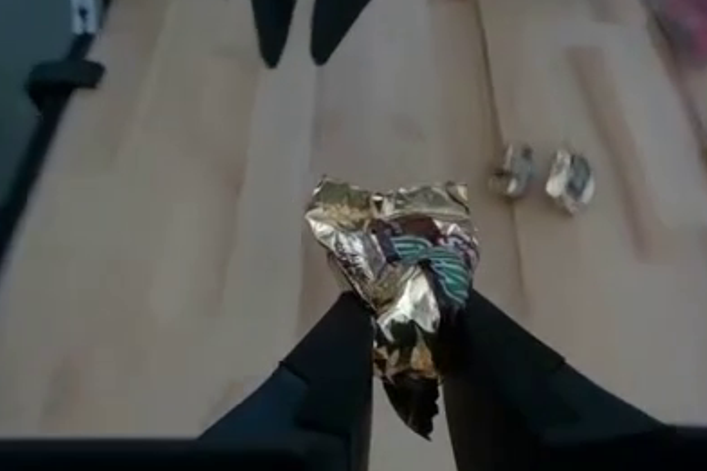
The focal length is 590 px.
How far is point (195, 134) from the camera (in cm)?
43.9
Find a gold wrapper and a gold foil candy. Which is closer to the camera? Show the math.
Gold wrapper: at (395, 237), depth ≈ 10.5 cm
Gold foil candy: at (572, 174), depth ≈ 37.9 cm
Depths: 10.5 < 37.9
Answer: gold wrapper
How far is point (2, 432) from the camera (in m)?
0.319
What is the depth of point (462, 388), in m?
0.084
